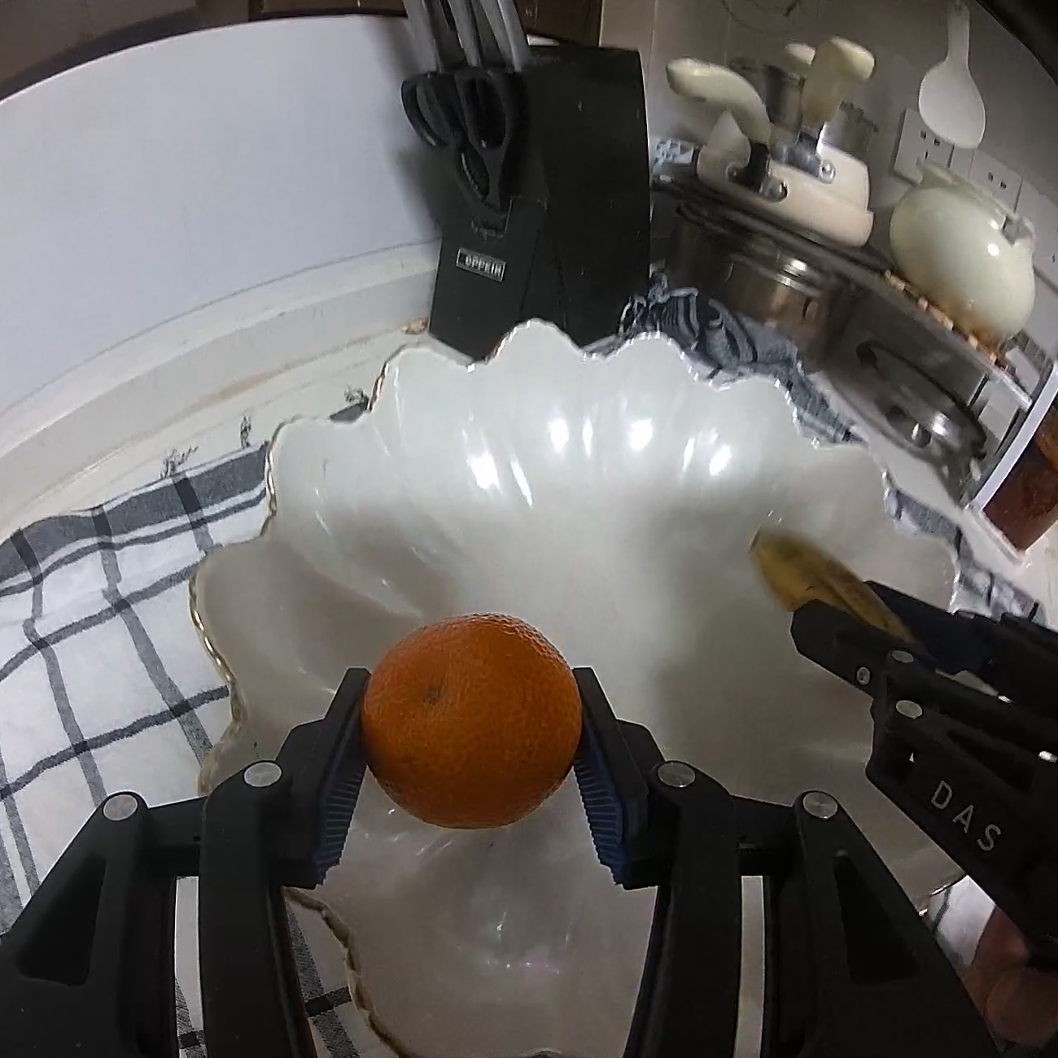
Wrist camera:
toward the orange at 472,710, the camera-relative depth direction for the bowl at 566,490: closer
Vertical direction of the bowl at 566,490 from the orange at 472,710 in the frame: up
